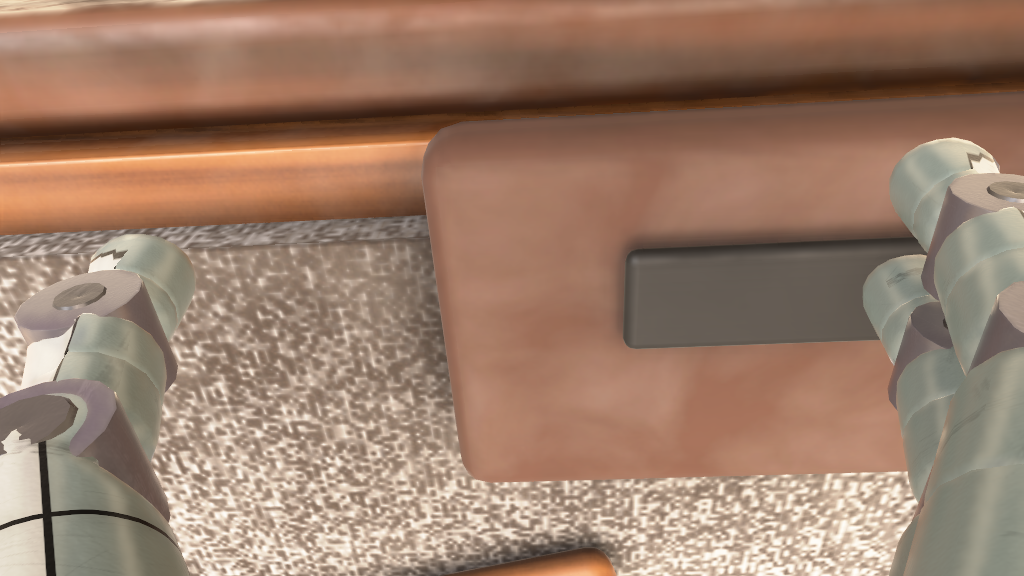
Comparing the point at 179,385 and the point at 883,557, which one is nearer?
the point at 179,385

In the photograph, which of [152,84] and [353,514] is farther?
[353,514]

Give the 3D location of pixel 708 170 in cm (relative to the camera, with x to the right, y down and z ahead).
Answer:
(5.5, -3.3, 18.6)

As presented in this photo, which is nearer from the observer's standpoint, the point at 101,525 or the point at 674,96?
the point at 101,525

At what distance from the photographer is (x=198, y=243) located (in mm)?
257

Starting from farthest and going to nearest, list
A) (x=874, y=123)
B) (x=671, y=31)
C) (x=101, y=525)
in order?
(x=671, y=31), (x=874, y=123), (x=101, y=525)

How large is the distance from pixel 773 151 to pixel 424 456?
0.671 ft

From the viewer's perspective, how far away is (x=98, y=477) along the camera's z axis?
0.072 metres

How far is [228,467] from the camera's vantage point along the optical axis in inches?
12.41

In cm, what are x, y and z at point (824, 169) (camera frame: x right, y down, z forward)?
(8.7, -3.3, 18.5)

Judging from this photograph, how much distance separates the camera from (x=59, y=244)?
26.4 centimetres

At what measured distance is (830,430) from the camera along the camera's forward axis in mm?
235

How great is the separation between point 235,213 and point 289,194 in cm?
2.5

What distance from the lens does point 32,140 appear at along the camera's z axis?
0.285 m

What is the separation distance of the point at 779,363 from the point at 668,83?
11.6cm

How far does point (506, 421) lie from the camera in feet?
0.775

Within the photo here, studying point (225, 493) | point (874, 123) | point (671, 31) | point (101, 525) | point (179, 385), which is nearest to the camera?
point (101, 525)

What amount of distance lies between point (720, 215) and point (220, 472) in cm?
25.9

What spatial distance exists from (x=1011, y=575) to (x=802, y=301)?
163 mm

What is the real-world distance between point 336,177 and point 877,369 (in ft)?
0.679

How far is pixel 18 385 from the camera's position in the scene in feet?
0.955

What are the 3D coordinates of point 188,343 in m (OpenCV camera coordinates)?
(-0.135, 0.023, 0.277)

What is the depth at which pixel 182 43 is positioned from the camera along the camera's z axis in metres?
0.255
